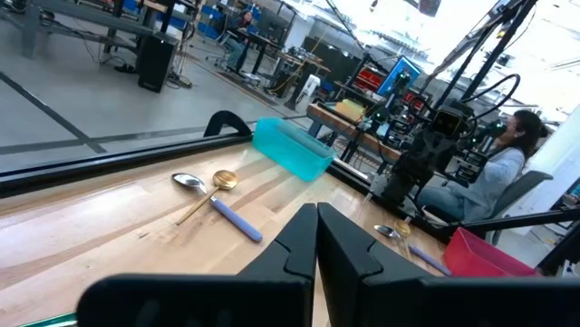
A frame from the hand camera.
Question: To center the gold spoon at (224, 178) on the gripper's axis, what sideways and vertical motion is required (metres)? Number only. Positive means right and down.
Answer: (-0.120, 0.125)

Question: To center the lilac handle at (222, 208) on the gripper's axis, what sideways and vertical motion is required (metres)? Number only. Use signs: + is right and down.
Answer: (-0.107, 0.138)

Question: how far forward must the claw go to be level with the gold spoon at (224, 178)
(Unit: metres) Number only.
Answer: 0.341

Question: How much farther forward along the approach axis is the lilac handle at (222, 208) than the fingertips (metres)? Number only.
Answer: 0.265

